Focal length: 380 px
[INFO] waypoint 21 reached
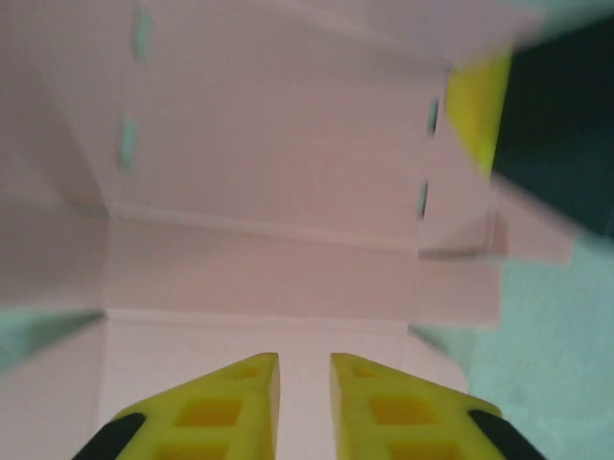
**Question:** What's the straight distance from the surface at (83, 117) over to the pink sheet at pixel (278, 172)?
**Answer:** 8.1 cm

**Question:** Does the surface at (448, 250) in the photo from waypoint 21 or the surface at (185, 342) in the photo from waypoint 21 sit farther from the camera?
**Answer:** The surface at (448, 250) in the photo from waypoint 21

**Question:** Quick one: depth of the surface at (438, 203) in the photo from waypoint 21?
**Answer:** 20.7 cm

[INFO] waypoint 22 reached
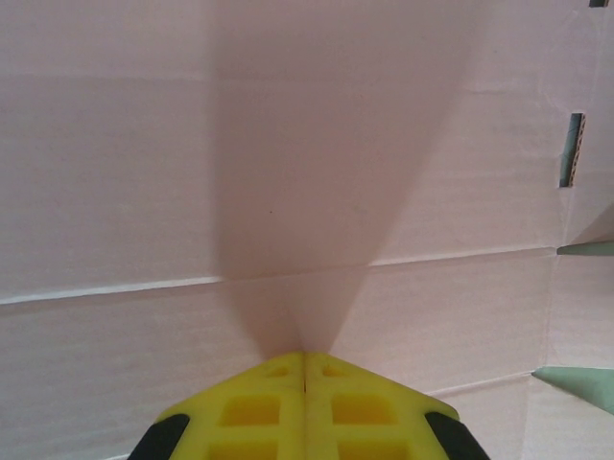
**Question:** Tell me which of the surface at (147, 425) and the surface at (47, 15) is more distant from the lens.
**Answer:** The surface at (147, 425)

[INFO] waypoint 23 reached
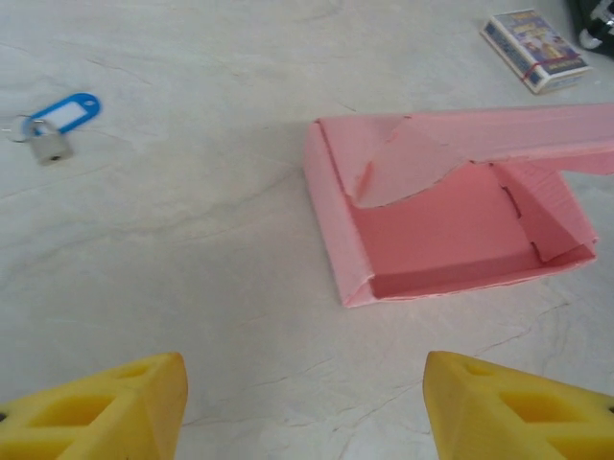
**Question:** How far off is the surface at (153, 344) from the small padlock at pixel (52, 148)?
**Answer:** 13.8 cm

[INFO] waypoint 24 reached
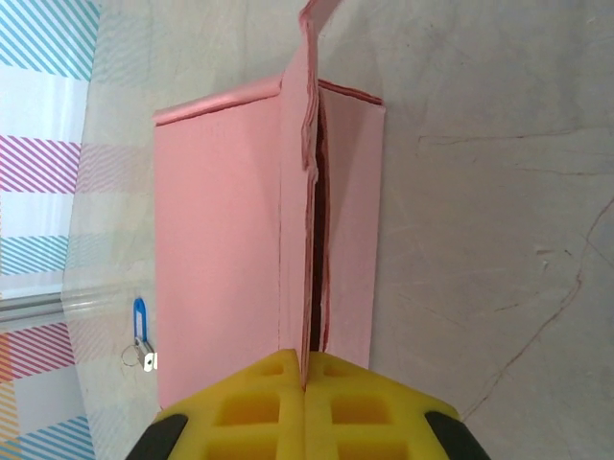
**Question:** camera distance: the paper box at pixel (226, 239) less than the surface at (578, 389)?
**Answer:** No

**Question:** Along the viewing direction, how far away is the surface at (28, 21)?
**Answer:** 36.7 cm

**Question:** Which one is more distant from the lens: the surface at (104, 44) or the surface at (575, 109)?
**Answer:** The surface at (104, 44)

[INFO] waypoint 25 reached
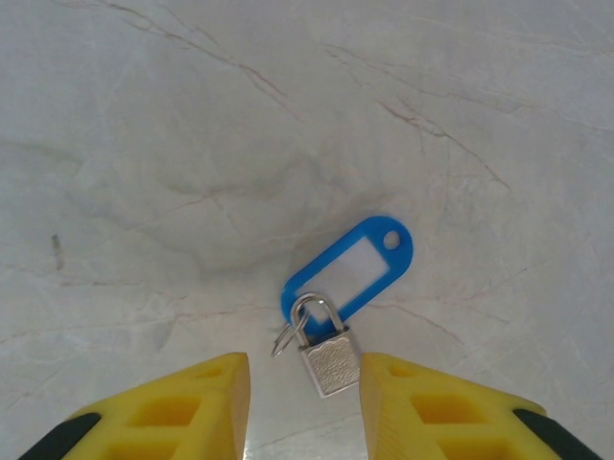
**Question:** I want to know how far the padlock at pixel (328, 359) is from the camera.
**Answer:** 12.6 cm

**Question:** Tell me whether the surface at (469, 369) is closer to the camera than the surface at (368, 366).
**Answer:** No

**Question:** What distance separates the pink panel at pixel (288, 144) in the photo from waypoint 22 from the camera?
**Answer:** 8.4 cm

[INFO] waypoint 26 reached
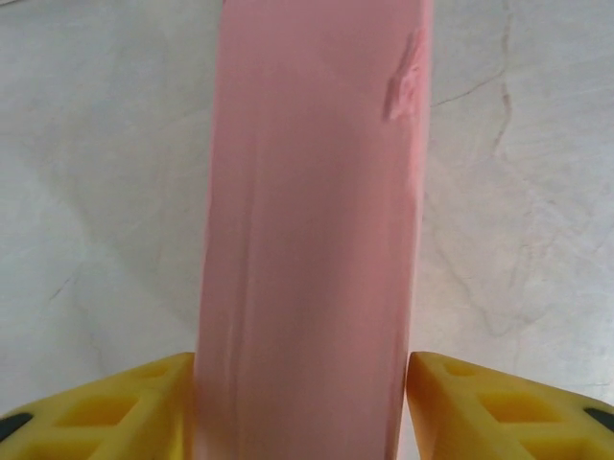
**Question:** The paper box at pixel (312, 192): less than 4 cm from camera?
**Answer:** No

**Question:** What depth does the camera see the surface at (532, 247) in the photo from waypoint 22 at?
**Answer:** 10.9 cm

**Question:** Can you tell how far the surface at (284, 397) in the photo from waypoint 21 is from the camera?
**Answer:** 17.8 cm

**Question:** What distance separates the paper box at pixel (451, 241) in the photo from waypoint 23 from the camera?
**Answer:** 25.0 cm

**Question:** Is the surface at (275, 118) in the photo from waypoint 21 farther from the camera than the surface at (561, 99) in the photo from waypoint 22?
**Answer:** Yes

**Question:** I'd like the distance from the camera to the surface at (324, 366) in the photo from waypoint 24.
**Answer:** 8.2 cm

